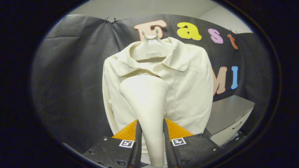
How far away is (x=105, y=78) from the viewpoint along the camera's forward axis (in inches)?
10.50

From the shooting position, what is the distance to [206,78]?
0.220 meters

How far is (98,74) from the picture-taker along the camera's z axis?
417mm

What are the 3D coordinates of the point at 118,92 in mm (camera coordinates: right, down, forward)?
(-102, 32, 254)

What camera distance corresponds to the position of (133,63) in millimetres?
224

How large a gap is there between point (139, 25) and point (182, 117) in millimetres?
809

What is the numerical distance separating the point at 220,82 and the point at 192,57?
0.622 metres

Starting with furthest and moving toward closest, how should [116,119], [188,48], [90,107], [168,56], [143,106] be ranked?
1. [90,107]
2. [116,119]
3. [188,48]
4. [168,56]
5. [143,106]

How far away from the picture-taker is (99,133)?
1.173ft

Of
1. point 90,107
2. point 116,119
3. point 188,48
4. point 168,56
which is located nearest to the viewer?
point 168,56

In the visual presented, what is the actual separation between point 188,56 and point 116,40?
0.617 m

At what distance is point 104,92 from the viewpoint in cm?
27.2

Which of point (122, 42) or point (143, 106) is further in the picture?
point (122, 42)

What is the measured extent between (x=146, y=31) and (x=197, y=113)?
0.702 meters

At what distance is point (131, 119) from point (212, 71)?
0.353 meters

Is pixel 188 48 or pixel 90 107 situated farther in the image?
pixel 90 107

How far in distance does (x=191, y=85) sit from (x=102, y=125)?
0.535 metres

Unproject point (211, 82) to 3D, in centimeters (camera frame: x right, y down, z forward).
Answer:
(21.0, -0.7, 22.2)

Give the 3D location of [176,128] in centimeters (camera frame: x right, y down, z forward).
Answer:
(3.7, 7.0, 9.1)

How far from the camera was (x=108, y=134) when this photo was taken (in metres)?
0.388

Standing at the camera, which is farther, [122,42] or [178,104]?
[122,42]

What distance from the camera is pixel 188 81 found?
0.225 m

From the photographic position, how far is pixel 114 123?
0.280 metres
